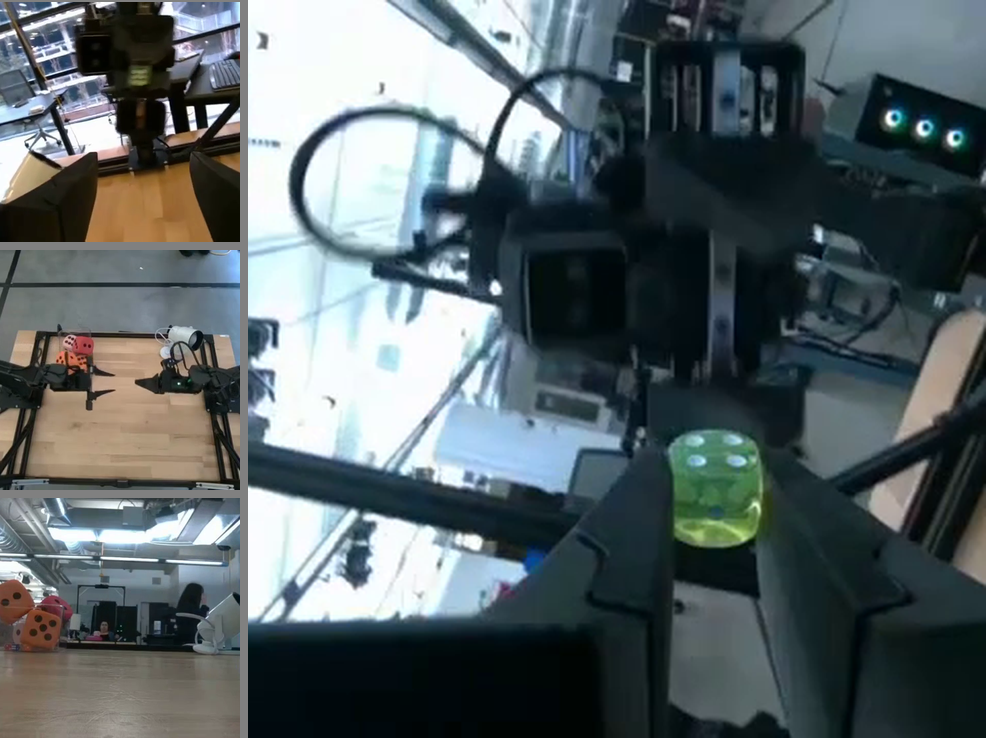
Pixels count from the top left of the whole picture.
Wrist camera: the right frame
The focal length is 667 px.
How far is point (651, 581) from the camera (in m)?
0.065
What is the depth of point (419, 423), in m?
4.741
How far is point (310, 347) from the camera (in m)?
3.778
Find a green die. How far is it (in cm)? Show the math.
Pixel: (716, 493)
Opposite edges: (714, 429), (714, 547)
Size in the image = 547 - 429 = 118 px
Physical size: about 1.9 cm
Distance = focal length * physical size / size in the image = 667 * 1.9 / 118 = 10.7 cm
